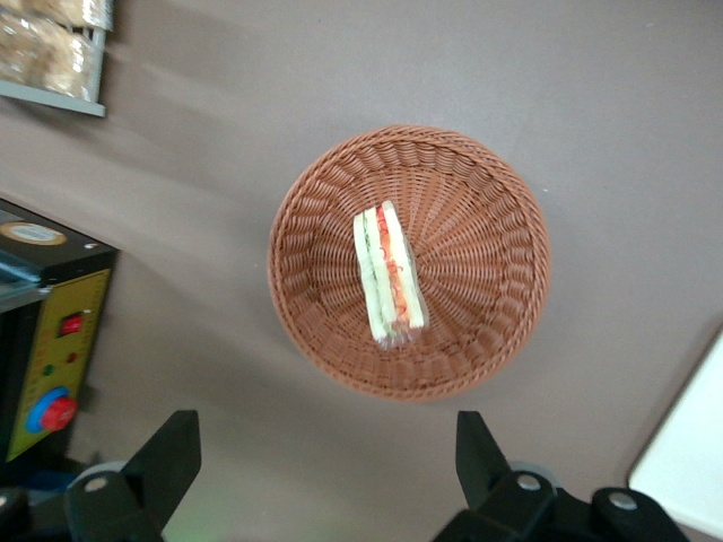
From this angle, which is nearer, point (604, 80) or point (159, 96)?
point (604, 80)

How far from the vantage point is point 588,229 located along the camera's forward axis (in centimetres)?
47.7

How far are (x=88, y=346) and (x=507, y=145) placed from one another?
1.860 feet

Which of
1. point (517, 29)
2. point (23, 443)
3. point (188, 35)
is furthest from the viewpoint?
point (23, 443)

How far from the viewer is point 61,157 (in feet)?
1.716

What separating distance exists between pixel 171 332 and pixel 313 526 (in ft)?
1.083

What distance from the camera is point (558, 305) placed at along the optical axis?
49.9 cm

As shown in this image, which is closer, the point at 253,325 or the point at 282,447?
the point at 253,325

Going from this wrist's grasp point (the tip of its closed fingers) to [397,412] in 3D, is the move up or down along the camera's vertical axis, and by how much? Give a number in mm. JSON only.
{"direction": "down", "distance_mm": 119}

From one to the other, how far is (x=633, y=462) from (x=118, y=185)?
71.0cm

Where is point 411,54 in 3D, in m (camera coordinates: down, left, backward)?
(-0.233, -0.049, -0.456)

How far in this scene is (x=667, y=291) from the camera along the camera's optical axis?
483 mm

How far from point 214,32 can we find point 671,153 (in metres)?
0.501

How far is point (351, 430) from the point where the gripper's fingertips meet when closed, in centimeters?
42.6

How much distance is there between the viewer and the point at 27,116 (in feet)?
1.693

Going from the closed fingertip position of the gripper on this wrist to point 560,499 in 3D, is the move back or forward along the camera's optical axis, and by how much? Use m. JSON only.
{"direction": "back", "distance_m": 0.061}

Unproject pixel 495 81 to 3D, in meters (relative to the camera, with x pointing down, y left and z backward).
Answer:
(-0.203, -0.136, -0.453)

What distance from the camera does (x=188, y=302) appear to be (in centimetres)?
54.9

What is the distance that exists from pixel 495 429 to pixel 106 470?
51.0 centimetres

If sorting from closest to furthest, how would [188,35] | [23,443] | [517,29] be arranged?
[517,29], [188,35], [23,443]

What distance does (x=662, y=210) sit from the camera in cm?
46.4

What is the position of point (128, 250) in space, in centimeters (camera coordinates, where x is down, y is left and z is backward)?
(-3.3, 29.4, -54.1)

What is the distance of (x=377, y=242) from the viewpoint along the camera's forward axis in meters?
0.440

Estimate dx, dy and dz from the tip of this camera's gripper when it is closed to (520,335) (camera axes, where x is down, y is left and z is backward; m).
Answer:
(0.009, -0.174, -0.291)

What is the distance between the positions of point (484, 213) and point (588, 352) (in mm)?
207

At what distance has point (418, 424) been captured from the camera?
0.552 m
